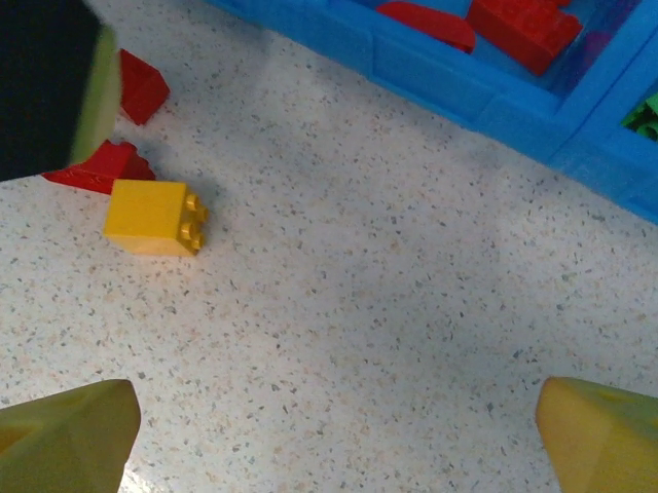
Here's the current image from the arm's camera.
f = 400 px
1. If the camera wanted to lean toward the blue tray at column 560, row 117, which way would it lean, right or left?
right
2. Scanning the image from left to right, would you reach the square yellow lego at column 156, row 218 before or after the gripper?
before
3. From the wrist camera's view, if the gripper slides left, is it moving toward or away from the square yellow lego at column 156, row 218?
toward
